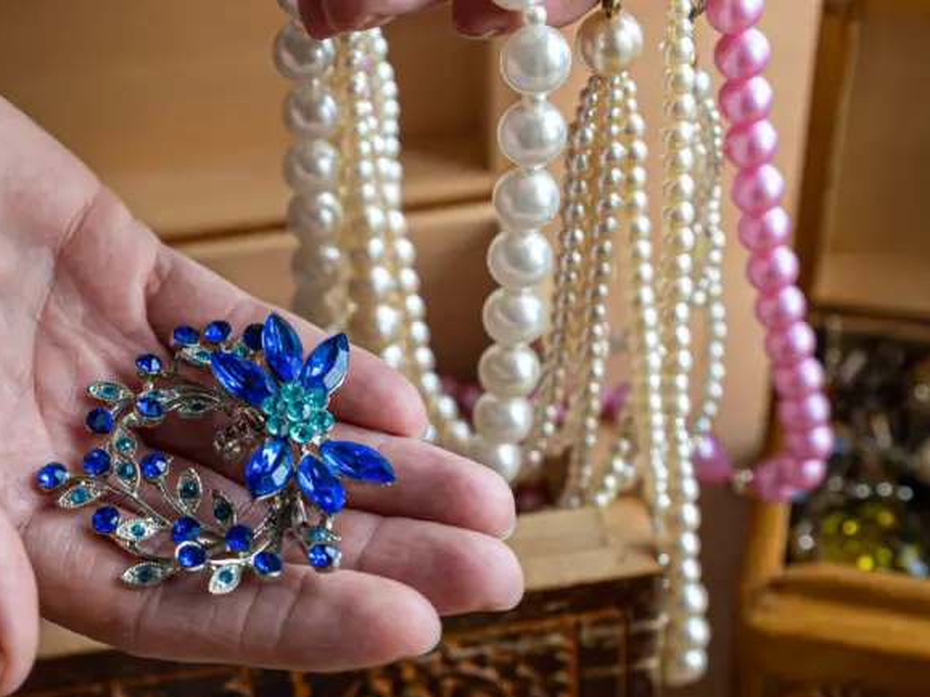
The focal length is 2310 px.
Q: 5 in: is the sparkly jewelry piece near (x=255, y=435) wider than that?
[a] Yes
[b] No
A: [b] No
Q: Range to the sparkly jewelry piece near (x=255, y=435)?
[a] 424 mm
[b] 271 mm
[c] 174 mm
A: [a] 424 mm
